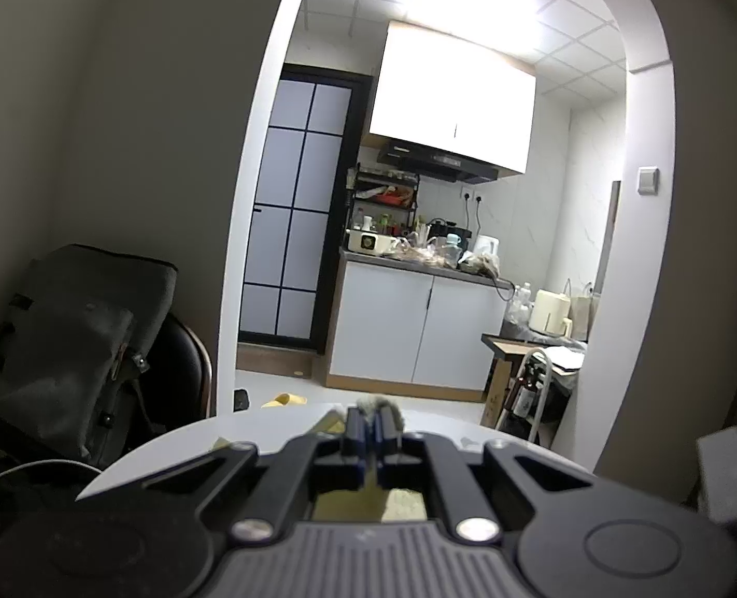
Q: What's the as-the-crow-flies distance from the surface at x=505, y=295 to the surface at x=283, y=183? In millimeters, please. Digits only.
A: 1537
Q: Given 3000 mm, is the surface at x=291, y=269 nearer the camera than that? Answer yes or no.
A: yes
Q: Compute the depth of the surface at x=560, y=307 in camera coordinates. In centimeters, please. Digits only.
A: 201.7
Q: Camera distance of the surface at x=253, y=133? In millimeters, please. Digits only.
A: 754
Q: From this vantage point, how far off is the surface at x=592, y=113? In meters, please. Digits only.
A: 2.200
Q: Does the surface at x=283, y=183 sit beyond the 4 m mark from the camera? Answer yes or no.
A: no
